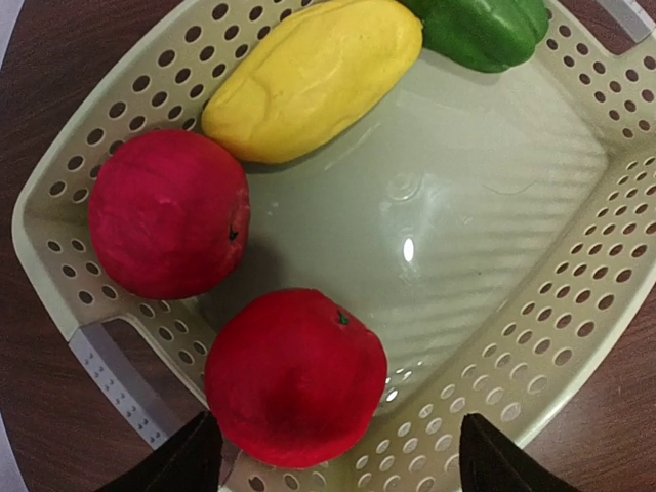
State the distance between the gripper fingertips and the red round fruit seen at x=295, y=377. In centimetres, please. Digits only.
2.9
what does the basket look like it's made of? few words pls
Pale, perforated plastic
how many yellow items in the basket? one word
One
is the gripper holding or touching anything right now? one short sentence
The gripper doesn't appear to be holding anything.
